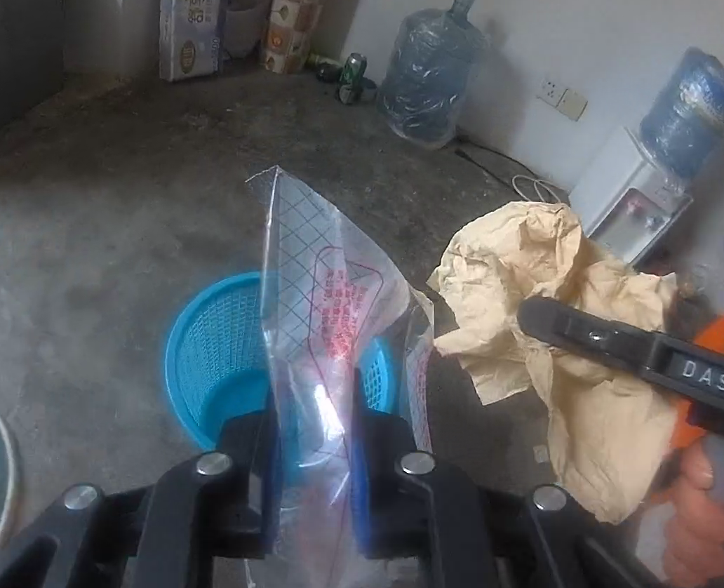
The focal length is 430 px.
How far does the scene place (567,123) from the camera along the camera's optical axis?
126.9 centimetres

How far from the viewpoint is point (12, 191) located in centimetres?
67.5

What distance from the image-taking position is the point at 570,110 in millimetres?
1233

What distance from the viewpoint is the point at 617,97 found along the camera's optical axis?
3.739 ft

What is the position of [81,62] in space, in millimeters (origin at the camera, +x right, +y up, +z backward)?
(-816, 690, -943)

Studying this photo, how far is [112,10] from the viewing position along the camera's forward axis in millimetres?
836

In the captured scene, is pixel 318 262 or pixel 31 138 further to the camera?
pixel 31 138

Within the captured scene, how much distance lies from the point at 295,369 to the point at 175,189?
83.7 cm

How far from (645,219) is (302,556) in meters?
1.430

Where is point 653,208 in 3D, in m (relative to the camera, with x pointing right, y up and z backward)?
(0.921, 0.254, -1.109)

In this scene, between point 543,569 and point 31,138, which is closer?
point 543,569

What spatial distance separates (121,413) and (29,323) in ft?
0.761

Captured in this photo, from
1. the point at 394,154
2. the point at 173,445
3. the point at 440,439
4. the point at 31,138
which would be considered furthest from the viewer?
the point at 394,154

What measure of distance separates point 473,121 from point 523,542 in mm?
1505

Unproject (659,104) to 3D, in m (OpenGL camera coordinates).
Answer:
(0.913, 0.546, -0.977)

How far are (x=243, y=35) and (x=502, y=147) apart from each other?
95.3 cm

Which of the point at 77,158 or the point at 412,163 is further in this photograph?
the point at 412,163

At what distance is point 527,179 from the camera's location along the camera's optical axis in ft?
4.492

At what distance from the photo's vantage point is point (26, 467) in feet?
1.435

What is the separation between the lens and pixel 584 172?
136.7cm

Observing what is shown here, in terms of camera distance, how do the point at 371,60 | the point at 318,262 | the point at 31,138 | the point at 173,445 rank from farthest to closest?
the point at 371,60 → the point at 31,138 → the point at 173,445 → the point at 318,262

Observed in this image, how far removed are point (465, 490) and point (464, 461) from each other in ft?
2.209

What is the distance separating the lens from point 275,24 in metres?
1.149
